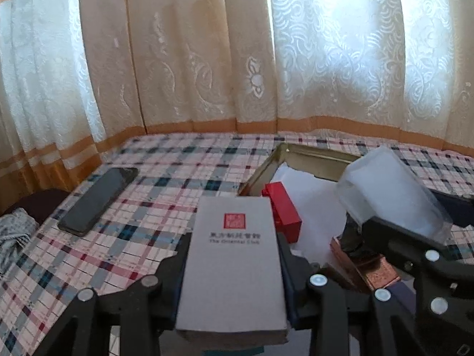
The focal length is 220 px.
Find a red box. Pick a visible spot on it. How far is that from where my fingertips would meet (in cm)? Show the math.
Where the fingertips would meet: pixel (233, 240), depth ≈ 13.1 cm
Red box: pixel (284, 207), depth ≈ 20.8 cm
Ahead = object depth - fingertip depth = 20.8 - 13.1 = 7.7 cm
Right of the fingertips ≈ 4.9 cm
Down from the fingertips ≈ -1.1 cm
Straight-line distance = sqrt(ahead^2 + right^2 + down^2) = sqrt(7.7^2 + 4.9^2 + (-1.1)^2) = 9.2 cm
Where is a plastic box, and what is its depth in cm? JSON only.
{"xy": [381, 185], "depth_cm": 10.8}
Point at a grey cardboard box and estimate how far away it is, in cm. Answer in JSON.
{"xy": [237, 283], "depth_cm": 8.0}
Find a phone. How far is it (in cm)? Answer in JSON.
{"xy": [100, 200], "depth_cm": 28.9}
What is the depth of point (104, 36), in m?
0.340
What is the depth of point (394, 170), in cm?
11.5
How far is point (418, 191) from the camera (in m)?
0.104
